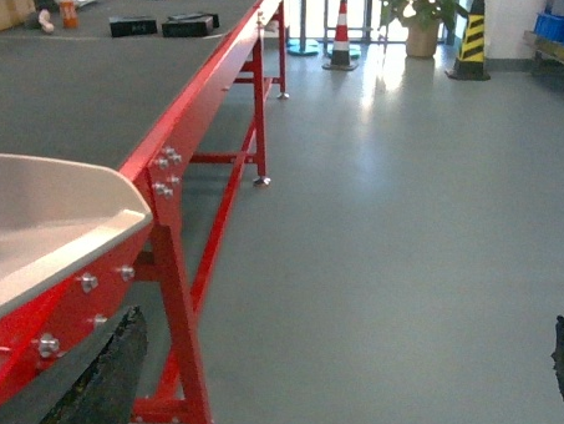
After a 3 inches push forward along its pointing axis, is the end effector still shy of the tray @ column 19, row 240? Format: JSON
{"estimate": true}
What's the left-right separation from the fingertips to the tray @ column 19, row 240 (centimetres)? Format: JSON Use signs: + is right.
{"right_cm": -18.1}
